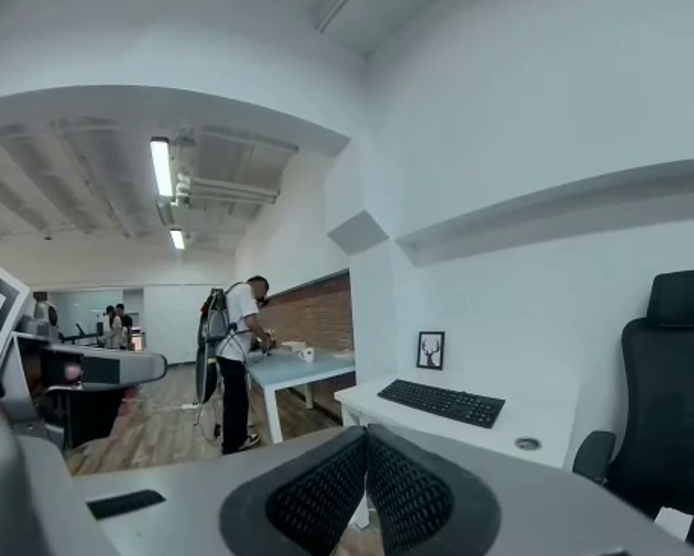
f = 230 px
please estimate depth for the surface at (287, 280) ~269 centimeters
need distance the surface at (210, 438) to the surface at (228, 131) ~314 centimeters
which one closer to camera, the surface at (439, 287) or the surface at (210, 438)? the surface at (439, 287)
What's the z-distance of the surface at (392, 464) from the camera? ~8 centimeters
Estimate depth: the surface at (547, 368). ~67 centimeters
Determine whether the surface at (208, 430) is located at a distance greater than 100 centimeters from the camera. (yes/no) yes
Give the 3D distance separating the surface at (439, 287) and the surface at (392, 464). ~118 centimeters
